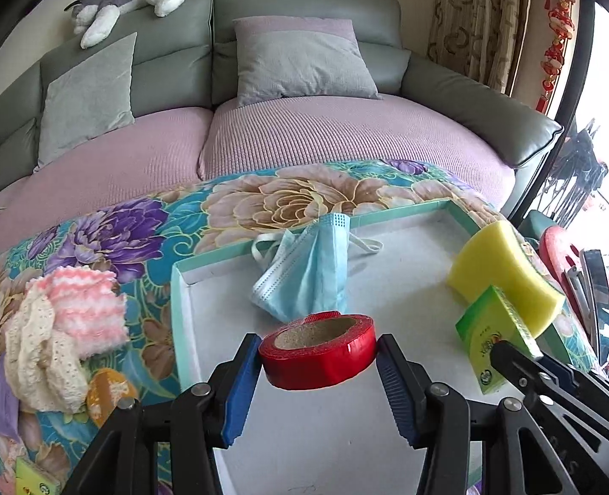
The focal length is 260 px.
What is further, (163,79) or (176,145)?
(163,79)

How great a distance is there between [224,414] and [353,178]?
1.070ft

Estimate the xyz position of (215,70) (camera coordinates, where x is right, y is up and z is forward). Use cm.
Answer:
(-30.6, 60.9, 70.4)

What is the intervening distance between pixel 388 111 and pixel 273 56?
34.5cm

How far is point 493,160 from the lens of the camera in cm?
53.2

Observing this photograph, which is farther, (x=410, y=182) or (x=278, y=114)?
(x=278, y=114)

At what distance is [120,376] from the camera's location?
0.459ft

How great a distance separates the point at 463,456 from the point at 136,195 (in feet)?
1.46

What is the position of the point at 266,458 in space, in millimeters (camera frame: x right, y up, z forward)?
(-26, -132, 125)

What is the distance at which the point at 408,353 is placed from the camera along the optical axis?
6.84 inches

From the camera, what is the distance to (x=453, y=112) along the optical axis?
675 millimetres

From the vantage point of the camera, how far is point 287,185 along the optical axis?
325 millimetres

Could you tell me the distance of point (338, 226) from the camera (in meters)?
0.20

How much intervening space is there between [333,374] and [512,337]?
4.82 inches

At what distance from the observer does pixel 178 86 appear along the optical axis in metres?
0.67

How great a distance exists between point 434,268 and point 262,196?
20.8cm

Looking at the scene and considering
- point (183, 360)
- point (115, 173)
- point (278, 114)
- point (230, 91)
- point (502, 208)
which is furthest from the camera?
point (230, 91)

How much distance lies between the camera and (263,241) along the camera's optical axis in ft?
0.70

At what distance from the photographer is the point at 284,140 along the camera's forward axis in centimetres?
43.8

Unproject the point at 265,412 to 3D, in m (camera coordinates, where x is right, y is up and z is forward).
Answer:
(-0.027, -0.108, 0.147)

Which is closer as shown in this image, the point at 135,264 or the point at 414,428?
the point at 414,428

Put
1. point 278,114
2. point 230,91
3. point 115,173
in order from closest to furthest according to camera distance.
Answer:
point 115,173, point 278,114, point 230,91

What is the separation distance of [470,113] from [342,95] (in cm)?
41.0
